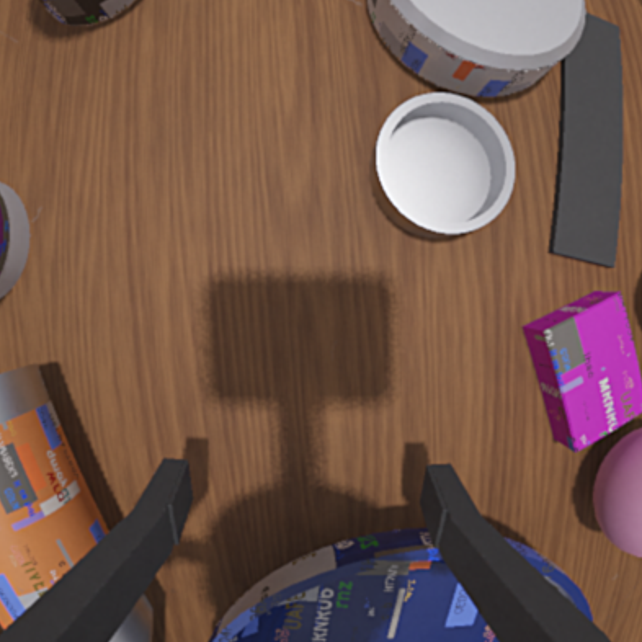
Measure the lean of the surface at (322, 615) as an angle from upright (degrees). about 90 deg
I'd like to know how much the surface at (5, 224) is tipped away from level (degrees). about 89 deg
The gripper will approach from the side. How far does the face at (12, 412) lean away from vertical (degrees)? about 23 deg
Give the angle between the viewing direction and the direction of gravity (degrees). about 5 deg
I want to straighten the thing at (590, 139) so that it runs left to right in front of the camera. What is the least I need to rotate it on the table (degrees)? about 80 deg
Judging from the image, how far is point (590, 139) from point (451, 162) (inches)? about 3 inches
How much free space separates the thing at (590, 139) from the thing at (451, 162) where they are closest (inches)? about 1 inch
